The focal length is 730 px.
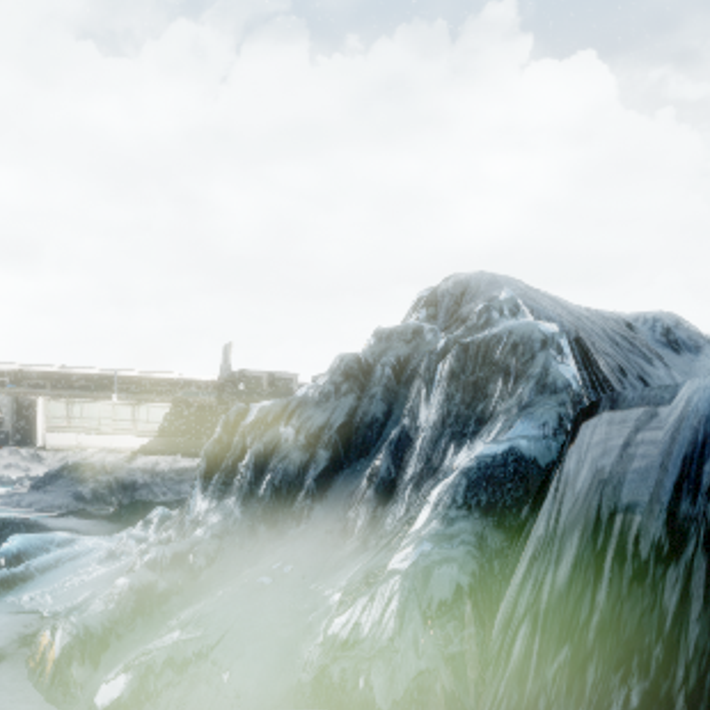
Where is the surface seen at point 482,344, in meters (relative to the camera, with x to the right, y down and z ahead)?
(1.10, -0.03, 7.18)

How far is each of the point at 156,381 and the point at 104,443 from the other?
5306mm

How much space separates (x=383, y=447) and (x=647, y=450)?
12.6 feet

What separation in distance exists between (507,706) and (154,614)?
3.71 m

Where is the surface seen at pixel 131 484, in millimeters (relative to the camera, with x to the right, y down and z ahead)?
(-7119, 4141, 22382)

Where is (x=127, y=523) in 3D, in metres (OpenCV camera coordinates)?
(-5.32, 3.95, 16.26)

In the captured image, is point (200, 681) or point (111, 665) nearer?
point (200, 681)

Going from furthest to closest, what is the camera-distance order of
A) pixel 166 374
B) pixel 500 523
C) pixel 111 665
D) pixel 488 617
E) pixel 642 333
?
1. pixel 166 374
2. pixel 642 333
3. pixel 111 665
4. pixel 500 523
5. pixel 488 617

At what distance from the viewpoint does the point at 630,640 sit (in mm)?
4282

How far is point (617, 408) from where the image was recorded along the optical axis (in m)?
4.95

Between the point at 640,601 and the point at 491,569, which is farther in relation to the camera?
the point at 491,569

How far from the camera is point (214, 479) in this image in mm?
8832

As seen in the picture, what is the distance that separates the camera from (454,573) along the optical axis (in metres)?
5.34

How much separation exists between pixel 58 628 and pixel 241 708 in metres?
2.40

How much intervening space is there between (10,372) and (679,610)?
4089 cm

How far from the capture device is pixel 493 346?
7113mm

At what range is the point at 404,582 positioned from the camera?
5386 millimetres

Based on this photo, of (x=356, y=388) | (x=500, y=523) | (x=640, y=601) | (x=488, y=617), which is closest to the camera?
(x=640, y=601)

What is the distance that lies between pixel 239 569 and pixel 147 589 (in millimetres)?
981

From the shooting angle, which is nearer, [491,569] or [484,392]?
[491,569]

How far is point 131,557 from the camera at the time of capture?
1012cm

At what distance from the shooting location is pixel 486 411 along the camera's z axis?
6762mm

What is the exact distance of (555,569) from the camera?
4.80 m
